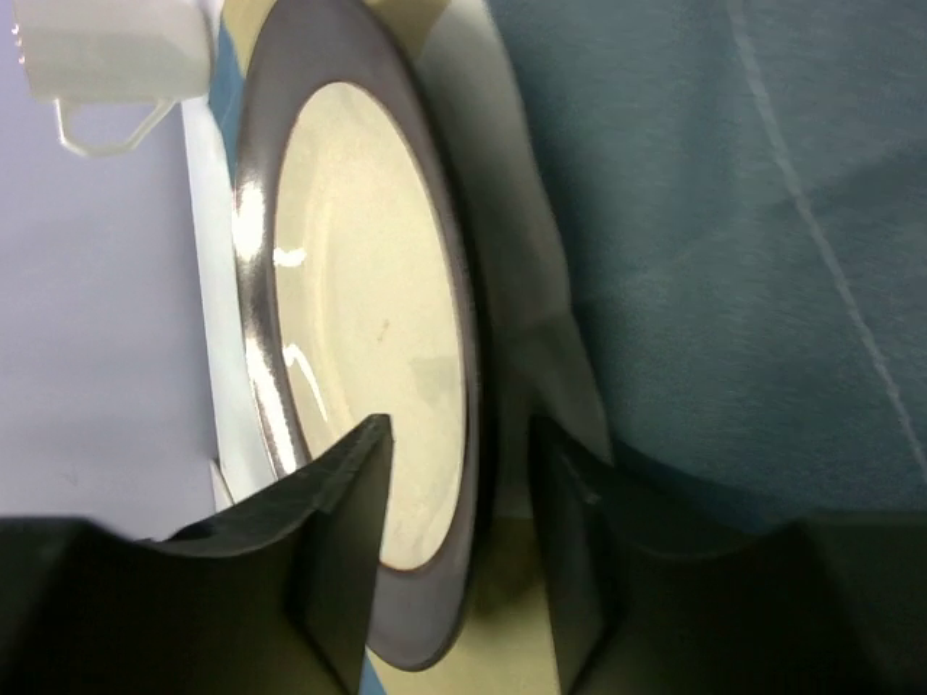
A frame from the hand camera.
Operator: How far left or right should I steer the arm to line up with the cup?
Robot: left 23.9 centimeters
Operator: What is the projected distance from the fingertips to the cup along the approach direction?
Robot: about 29.6 centimeters
